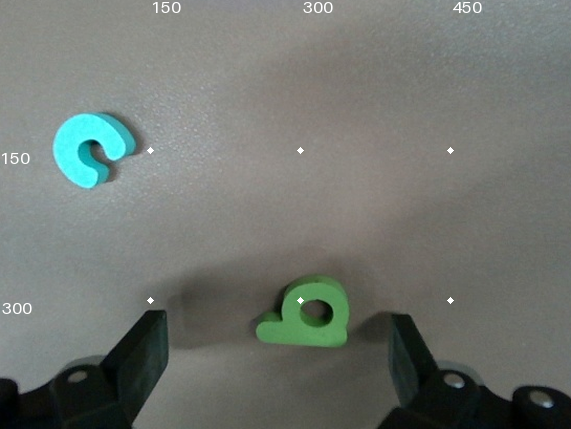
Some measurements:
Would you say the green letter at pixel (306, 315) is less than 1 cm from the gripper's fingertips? Nope.
